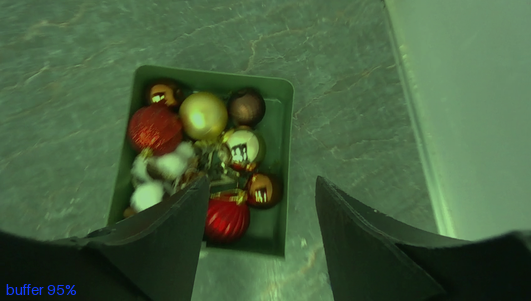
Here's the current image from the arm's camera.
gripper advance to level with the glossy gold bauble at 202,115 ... 0.144 metres
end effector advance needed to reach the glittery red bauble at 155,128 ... 0.116 metres
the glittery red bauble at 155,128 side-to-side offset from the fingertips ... 0.113 metres left
